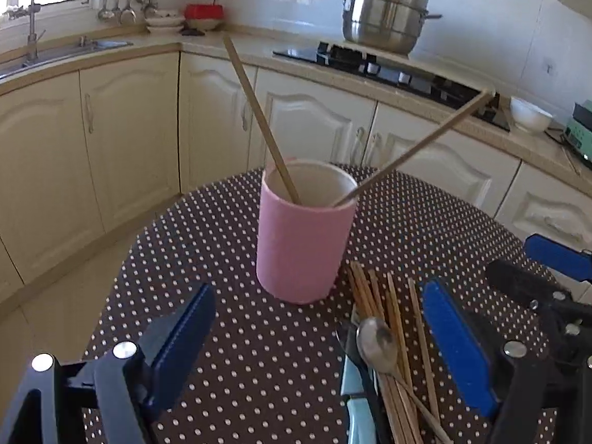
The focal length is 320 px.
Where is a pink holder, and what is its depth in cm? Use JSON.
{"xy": [303, 228], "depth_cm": 24.0}
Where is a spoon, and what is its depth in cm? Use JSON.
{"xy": [378, 346], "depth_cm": 24.7}
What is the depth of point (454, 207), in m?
0.49
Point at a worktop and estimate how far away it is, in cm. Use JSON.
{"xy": [223, 372], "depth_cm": 20.7}
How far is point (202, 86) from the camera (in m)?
1.09
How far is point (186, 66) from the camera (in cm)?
107.7
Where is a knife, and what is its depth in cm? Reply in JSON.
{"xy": [358, 434], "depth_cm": 18.2}
